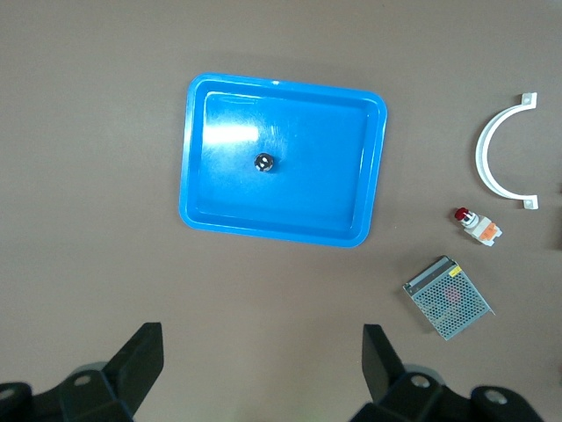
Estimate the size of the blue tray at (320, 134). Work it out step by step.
Actual size ≈ 33.3 cm
Edges: (183, 148), (378, 172)
Size in the image = √((378 − 183)² + (172 − 148)²) = 196 px
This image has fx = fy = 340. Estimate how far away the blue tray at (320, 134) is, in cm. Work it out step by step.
Depth = focal length × actual size ÷ size in the image = 340 × 33.3 ÷ 196 = 57.8 cm
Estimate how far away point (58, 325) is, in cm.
65.5
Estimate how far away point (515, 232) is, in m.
0.616
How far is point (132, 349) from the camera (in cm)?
12.5
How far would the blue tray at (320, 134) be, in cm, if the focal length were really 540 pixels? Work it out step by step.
Depth = focal length × actual size ÷ size in the image = 540 × 33.3 ÷ 196 = 91.7 cm
